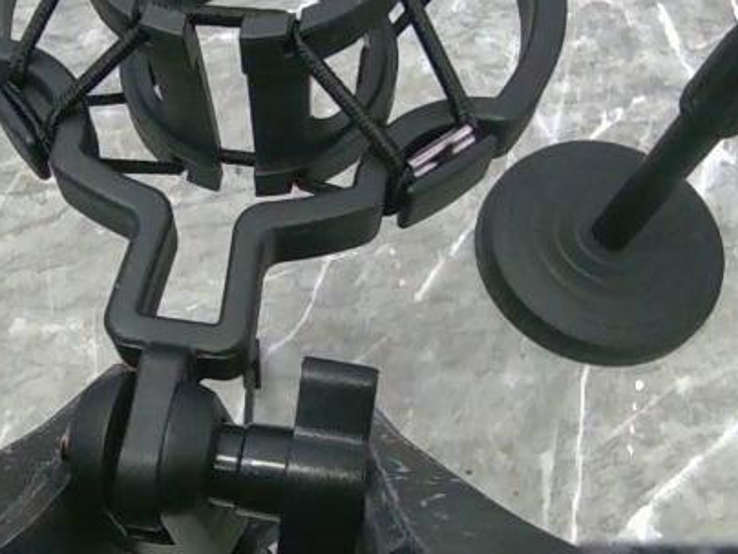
If I drew a straight line from the point at 702,22 to the point at 52,450, how long would it be, in inches?

17.6

If I drew a straight line from the point at 284,379 to the point at 368,282, how long would it be, in inches?

2.4

If I drew a straight line from the point at 472,0 to the point at 561,534, how long would it be, in inches?

11.0

Who is nearer to the camera, the point at 52,450 or the point at 368,282?

point at 52,450

From the camera, how far is the point at 472,0, in inches?

17.4

At what distance from the camera does the point at 702,22 appear, in inches?

17.8

How far does the point at 284,379 lie from the point of view of this shot, in inches?

13.3

